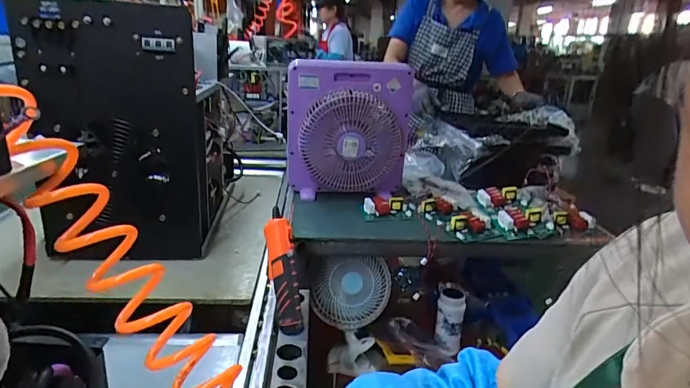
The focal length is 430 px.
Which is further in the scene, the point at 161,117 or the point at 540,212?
the point at 540,212

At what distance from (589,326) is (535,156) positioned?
1049 millimetres

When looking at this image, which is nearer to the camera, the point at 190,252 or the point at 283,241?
the point at 283,241

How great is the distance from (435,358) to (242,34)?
81.82 inches

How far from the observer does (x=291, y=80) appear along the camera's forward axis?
3.356 feet

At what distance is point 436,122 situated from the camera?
5.020ft

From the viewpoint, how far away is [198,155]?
825 mm

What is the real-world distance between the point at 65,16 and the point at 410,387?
724 millimetres

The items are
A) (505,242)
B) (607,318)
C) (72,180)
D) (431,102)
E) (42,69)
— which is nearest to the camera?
(607,318)

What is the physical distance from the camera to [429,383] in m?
0.356

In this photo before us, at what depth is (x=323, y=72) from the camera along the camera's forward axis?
1029mm

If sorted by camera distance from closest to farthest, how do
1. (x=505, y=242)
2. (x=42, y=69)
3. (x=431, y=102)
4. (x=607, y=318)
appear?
(x=607, y=318) → (x=42, y=69) → (x=505, y=242) → (x=431, y=102)

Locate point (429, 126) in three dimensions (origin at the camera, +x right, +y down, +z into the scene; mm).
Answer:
(297, -237, 1516)

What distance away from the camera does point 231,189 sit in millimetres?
1120

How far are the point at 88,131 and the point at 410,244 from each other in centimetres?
68.5

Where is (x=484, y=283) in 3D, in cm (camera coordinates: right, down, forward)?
(45.7, 29.4, 142.4)

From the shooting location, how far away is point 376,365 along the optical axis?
1091 mm

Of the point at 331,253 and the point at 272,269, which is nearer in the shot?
the point at 272,269

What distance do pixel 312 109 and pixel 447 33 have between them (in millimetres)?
871

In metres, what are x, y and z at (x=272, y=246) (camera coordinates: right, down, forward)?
(-0.123, 0.089, 0.734)

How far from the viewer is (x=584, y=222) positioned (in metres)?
1.032

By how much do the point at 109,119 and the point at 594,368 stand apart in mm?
777

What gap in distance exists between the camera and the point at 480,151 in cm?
121.1
